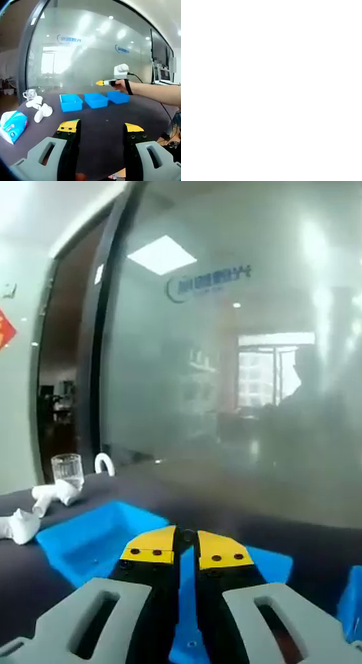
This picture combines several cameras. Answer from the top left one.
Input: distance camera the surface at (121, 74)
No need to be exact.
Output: 0.35 m
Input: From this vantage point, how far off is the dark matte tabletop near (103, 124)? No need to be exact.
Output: 0.31 m
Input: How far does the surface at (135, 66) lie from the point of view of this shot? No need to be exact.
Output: 0.98 m
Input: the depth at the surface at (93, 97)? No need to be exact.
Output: 0.61 m
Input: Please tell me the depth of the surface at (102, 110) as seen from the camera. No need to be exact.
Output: 0.43 m
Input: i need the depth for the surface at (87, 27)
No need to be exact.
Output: 0.65 m
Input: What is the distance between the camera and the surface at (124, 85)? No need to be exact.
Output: 0.35 m
